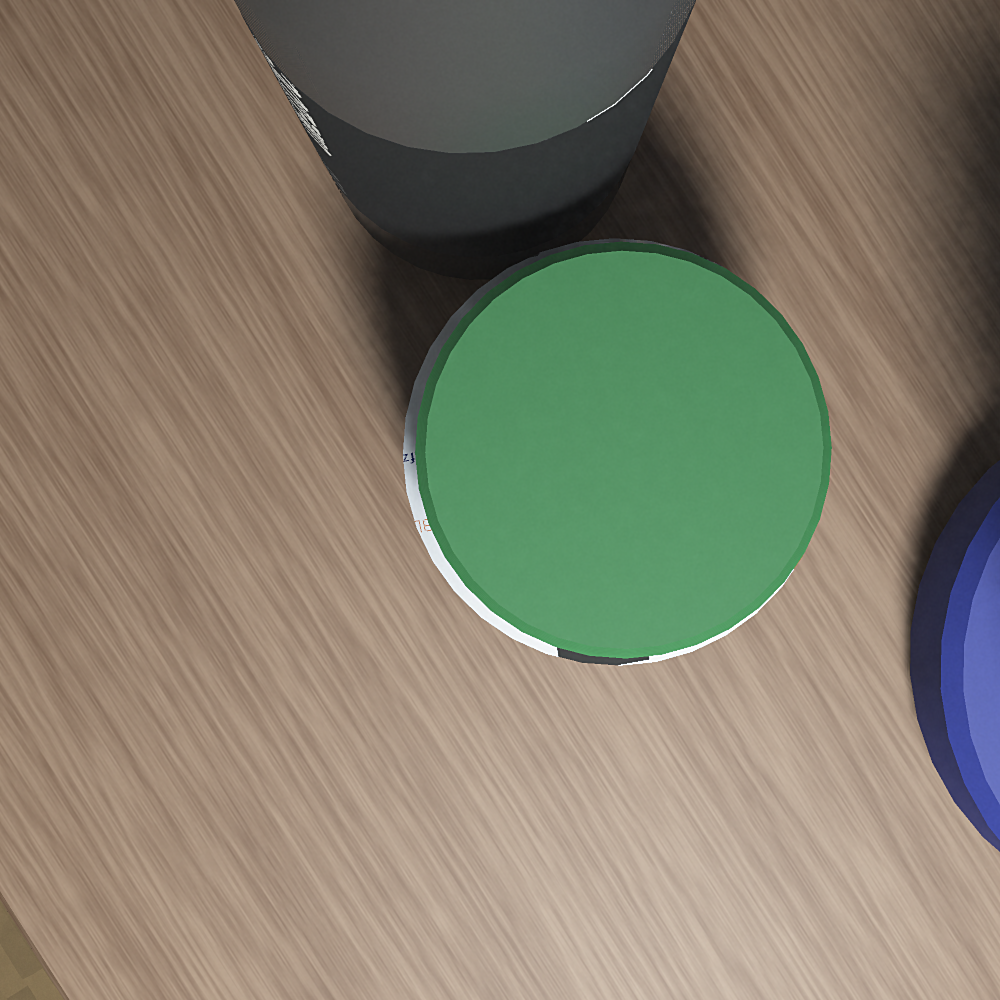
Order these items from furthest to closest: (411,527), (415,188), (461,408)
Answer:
(411,527), (461,408), (415,188)

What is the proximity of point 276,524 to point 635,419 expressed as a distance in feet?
0.417

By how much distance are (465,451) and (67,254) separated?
0.148 metres

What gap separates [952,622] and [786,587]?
46 mm

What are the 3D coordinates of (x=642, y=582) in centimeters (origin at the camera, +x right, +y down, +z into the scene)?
(2.7, 1.5, 29.6)

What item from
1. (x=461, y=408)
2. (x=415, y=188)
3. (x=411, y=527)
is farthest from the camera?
(x=411, y=527)

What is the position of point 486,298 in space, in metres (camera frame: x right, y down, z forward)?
(-0.003, -0.038, 0.297)

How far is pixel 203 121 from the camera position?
0.391m

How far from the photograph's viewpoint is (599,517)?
0.971 feet

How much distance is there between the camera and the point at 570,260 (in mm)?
295

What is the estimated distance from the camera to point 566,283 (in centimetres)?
29.5

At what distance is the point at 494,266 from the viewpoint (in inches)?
14.49

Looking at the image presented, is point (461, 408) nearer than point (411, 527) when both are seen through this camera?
Yes

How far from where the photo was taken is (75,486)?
1.284ft

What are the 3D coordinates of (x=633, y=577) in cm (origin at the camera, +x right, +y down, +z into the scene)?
(2.5, 1.5, 29.6)

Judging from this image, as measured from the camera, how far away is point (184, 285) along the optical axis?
1.283 feet

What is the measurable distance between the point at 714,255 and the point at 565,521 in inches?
4.79

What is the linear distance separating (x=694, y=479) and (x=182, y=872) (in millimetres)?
179

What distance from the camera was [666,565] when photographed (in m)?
0.296

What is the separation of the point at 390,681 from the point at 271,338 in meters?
0.090

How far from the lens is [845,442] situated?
1.284 ft
